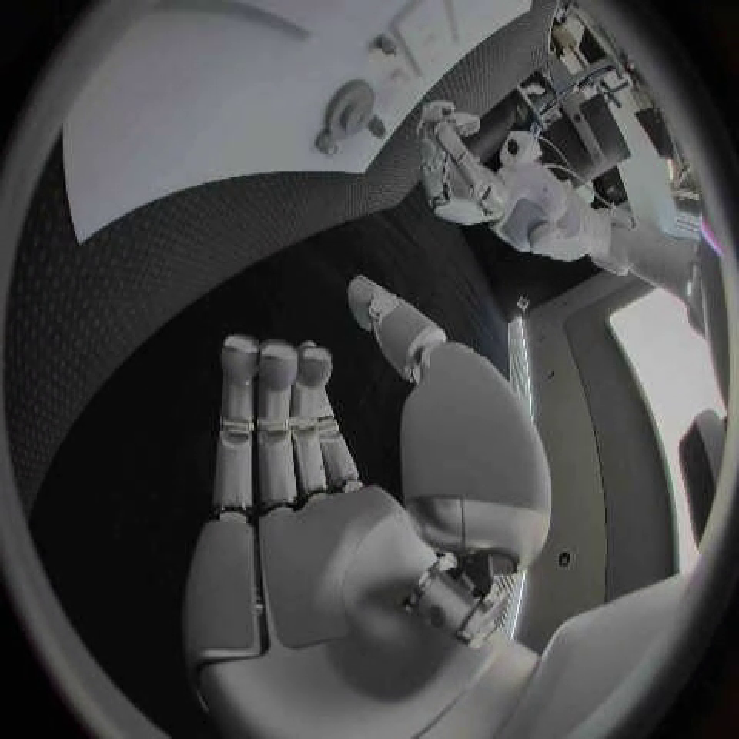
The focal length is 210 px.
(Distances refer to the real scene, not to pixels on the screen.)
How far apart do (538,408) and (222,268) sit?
239.7cm

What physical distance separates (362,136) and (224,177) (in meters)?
0.195

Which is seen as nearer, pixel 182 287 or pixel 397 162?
pixel 182 287

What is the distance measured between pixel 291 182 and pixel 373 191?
29.1cm

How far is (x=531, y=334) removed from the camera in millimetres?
2068

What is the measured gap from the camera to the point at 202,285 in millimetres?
207

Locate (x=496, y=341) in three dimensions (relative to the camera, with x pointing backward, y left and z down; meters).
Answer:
(-2.023, -1.482, -0.247)

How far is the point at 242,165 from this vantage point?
5.06 inches

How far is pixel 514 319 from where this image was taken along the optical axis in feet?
7.951

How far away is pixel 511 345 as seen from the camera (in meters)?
2.264

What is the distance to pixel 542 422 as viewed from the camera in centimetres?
149.6

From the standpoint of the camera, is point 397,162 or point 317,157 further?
point 397,162

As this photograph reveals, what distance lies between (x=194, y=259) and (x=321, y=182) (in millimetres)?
191

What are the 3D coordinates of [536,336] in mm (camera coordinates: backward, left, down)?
(-1994, -2108, -315)

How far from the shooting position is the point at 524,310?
2.292 m

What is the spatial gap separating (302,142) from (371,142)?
0.143 metres

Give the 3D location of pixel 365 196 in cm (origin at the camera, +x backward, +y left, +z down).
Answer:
(-41.9, -0.6, -32.1)

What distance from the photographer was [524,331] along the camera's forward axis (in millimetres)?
2197

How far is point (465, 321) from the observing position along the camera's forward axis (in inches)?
63.39

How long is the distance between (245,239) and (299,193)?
88mm
